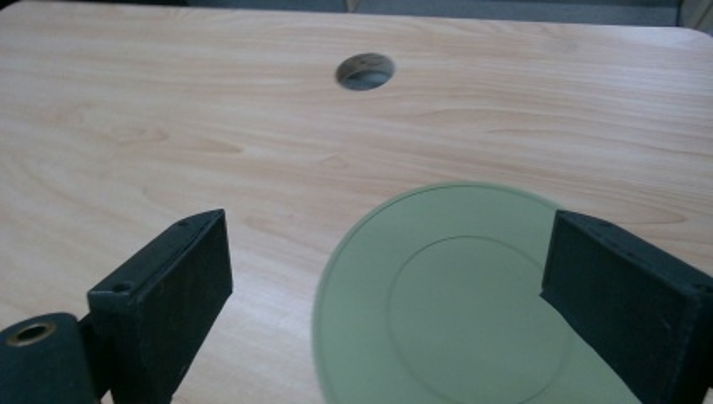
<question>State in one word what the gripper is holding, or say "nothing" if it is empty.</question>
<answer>Nothing</answer>
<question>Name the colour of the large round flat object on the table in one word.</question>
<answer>Green</answer>
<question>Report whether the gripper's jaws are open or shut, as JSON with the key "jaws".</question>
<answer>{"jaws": "open"}</answer>
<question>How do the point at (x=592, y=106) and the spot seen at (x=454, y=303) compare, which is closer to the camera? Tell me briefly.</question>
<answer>the spot seen at (x=454, y=303)</answer>
